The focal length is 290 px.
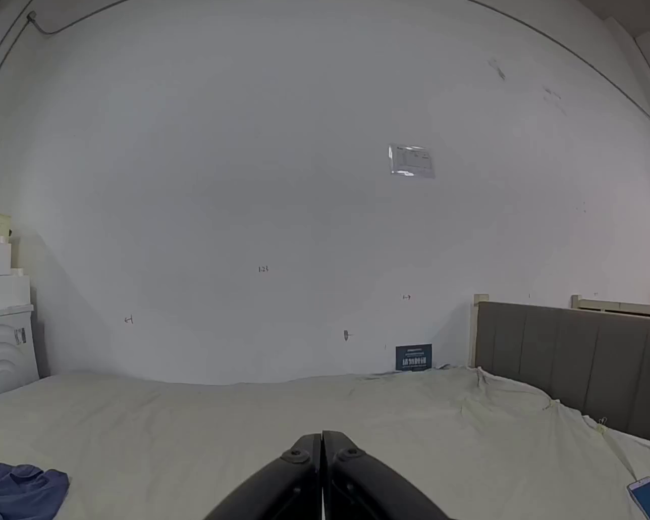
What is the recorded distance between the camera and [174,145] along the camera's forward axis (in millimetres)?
1162

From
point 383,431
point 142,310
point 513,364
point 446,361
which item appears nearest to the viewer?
point 383,431

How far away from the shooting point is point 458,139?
1.32m

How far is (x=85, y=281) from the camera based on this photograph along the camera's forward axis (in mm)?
1066

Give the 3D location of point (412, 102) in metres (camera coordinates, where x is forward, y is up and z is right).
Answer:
(1.311, 0.821, 0.435)

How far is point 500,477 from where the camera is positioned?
36.4 cm

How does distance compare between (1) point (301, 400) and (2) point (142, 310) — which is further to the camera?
(2) point (142, 310)

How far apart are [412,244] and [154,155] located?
1.25m

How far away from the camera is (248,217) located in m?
1.17

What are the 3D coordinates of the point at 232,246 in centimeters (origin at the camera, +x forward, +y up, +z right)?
(115.1, 6.2, -37.8)

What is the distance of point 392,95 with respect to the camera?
1.30 meters

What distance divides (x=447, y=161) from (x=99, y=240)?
170.0 centimetres

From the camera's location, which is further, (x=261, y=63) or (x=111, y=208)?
(x=261, y=63)

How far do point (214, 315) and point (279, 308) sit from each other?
27.5 cm

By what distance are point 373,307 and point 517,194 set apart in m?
1.03

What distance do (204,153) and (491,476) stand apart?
1.47 metres

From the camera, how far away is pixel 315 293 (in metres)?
1.17

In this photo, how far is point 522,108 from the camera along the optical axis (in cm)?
139.7

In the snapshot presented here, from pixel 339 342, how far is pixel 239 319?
1.392 feet

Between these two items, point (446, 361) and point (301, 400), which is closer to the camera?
point (301, 400)

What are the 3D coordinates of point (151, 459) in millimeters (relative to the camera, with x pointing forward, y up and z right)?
(446, -417, -391)

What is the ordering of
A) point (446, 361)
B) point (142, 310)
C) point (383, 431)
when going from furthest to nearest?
point (446, 361)
point (142, 310)
point (383, 431)

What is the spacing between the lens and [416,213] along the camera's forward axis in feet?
4.11
